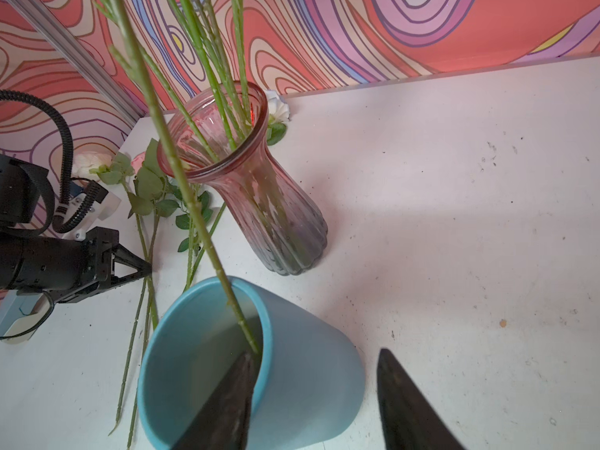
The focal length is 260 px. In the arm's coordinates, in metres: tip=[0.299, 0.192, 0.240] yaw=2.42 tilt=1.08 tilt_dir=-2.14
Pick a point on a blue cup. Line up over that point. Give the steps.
Blue cup: at (307, 397)
Going straight down, the gripper lands at: (372, 393)
Error right in the image ≈ -0.022 m
Error up in the image ≈ -0.007 m
Image right, in the arm's axes = (cos(yaw), sin(yaw)) = (cos(2.42), sin(2.42)) = (-0.751, 0.661)
Image up, in the arm's axes = (-sin(yaw), cos(yaw)) = (-0.661, -0.751)
Move = error right × image right + error up × image up = -0.022 × (-0.751, 0.661) + (-0.007) × (-0.661, -0.751) = (0.021, -0.009) m
New position = tip + move = (0.299, 0.192) + (0.021, -0.009) = (0.320, 0.183) m
Length of the move = √(0.021² + (-0.009)²) = 0.023 m
Lined up before moving (within 0.02 m)? 0.023 ≥ 0.02, so no
